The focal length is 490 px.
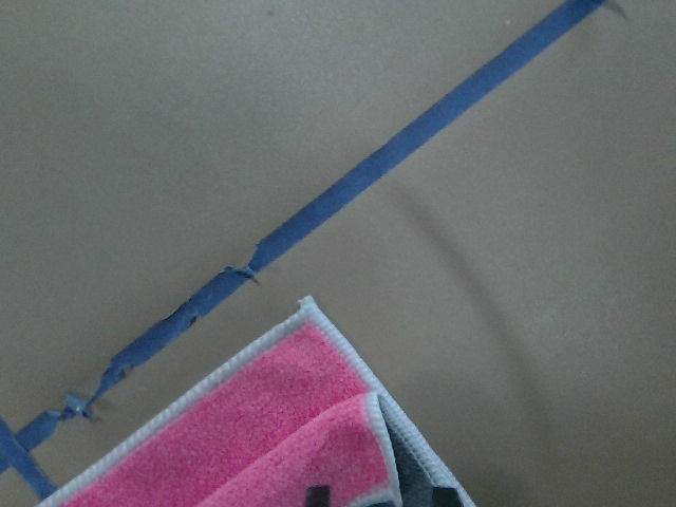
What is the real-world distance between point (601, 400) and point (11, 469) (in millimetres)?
249

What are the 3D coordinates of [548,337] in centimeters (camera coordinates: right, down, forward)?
(8.6, 3.5, 20.0)

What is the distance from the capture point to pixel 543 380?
20.1cm

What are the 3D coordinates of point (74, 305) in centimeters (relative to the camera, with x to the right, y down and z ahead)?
(-11.1, 2.3, 20.4)

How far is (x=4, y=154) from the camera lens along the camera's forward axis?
20.3 cm

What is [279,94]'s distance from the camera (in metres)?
0.20

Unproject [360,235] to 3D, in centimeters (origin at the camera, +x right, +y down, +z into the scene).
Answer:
(0.9, -0.7, 20.1)

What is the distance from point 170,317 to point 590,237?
0.18 m

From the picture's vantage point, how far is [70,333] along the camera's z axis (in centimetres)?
20.5

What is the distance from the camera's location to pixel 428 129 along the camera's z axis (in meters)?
0.20

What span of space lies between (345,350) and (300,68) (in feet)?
0.38

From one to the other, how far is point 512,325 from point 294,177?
10.8cm

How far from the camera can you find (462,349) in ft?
0.66

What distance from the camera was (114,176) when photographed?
202mm

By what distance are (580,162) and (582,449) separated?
0.12 m

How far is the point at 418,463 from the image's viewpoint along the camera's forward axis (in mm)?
193

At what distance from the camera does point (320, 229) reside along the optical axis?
20.1 cm

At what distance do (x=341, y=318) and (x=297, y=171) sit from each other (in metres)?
0.06
